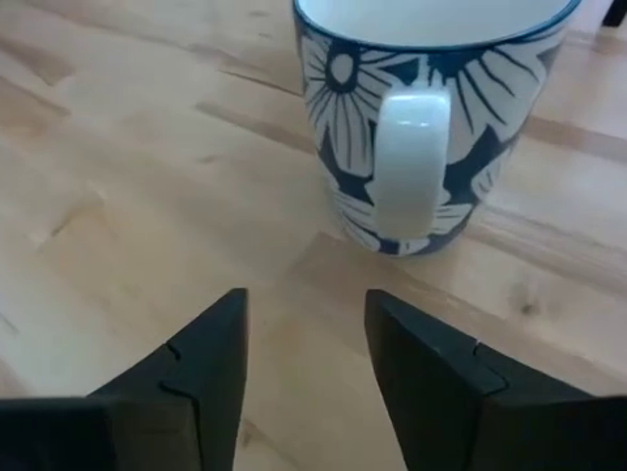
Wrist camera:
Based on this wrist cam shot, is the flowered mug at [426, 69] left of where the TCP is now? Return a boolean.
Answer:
false
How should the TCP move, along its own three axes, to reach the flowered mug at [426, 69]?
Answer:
2.7cm to the right / 5.6cm up / 2.0cm forward
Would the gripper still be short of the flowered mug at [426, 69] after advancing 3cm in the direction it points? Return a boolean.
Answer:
false
